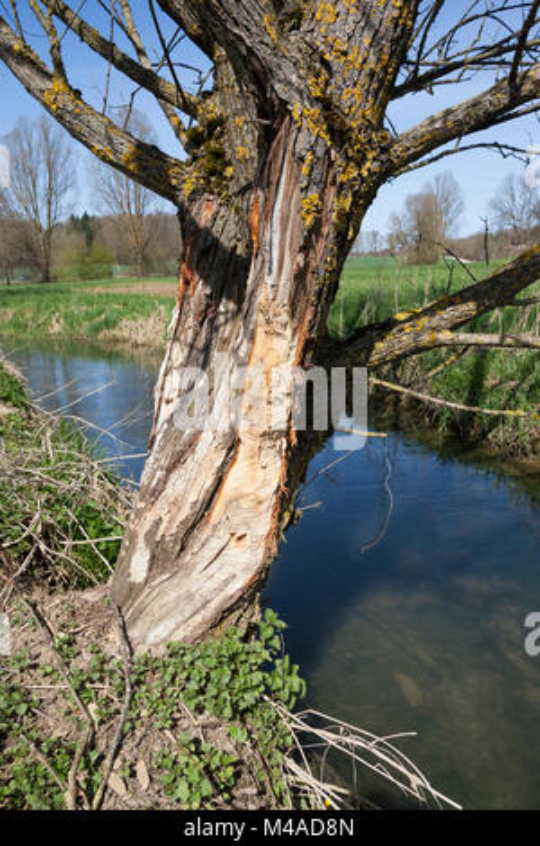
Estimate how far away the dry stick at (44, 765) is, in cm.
203.3
